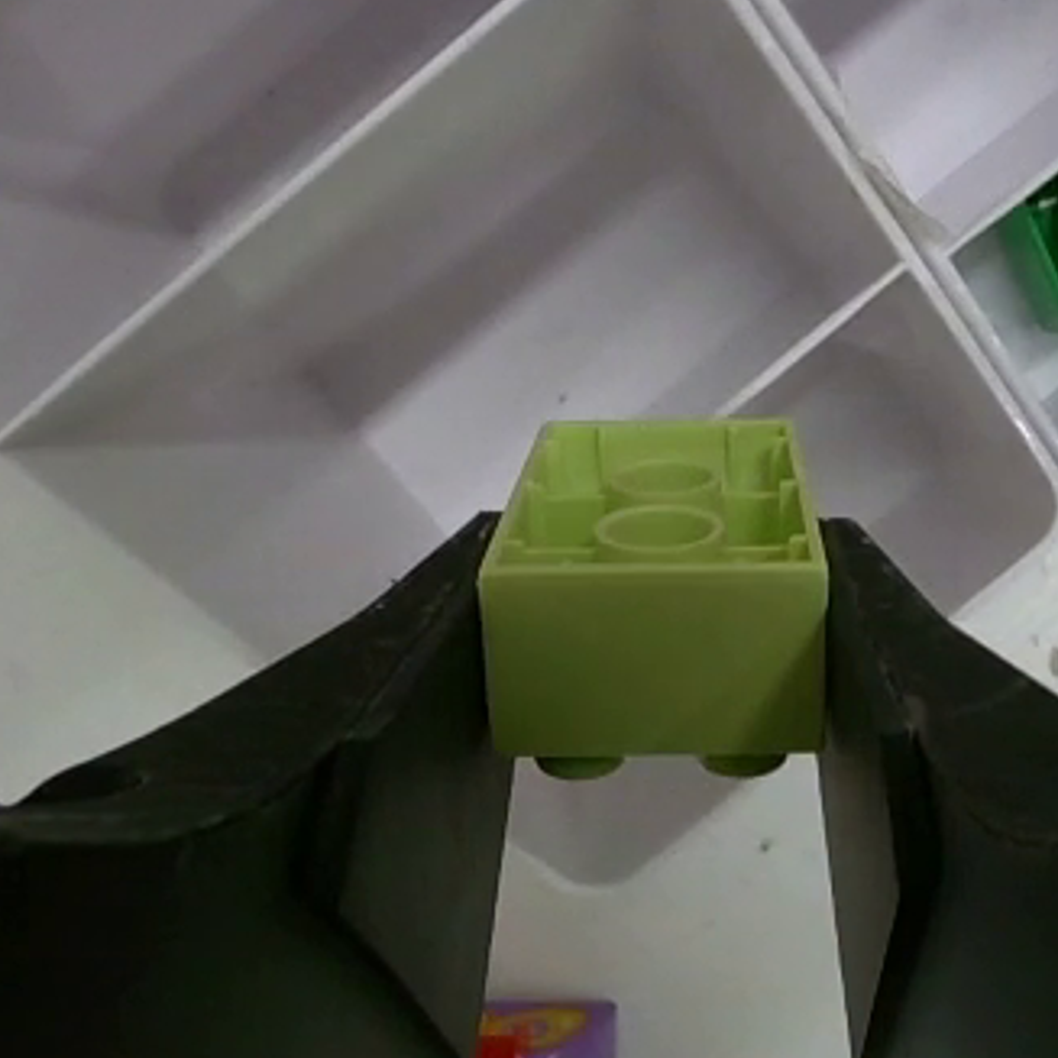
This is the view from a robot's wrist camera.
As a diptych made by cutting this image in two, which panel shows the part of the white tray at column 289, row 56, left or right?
left
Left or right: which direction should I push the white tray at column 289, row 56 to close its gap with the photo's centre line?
right
